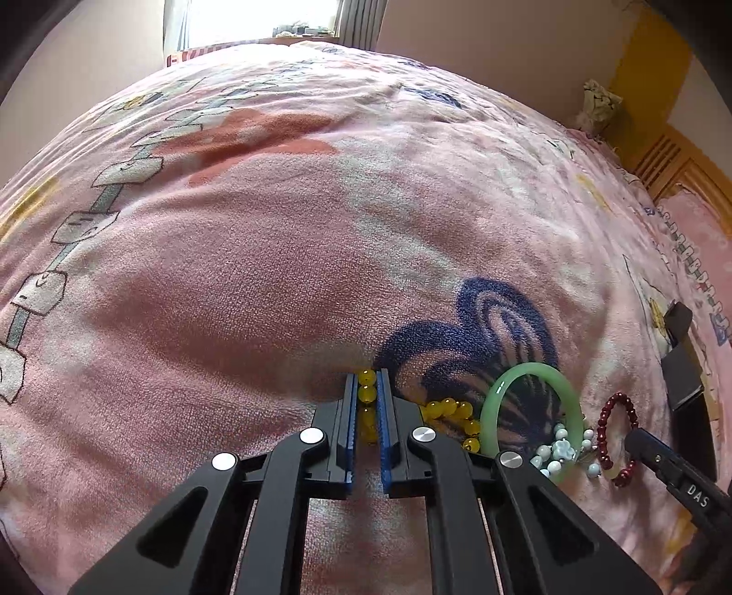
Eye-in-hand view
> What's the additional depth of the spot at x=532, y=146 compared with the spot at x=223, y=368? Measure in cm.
That's about 28.5 cm.
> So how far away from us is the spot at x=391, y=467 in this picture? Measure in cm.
About 7.0 cm.
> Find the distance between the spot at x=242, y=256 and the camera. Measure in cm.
12.8 cm.
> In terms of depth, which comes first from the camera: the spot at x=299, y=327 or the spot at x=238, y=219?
The spot at x=299, y=327 is the nearer one.
